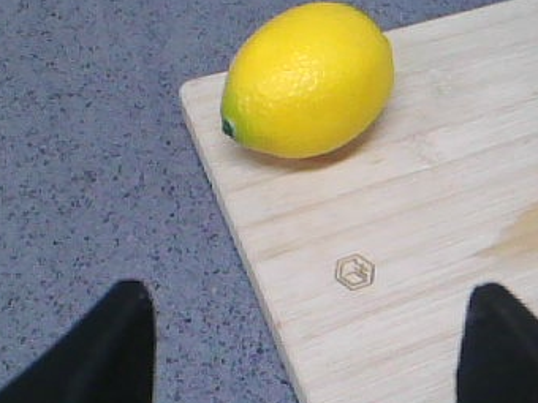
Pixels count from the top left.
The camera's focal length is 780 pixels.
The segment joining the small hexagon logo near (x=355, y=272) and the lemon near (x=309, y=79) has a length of 8.4 cm.
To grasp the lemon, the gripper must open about 7.1 cm.
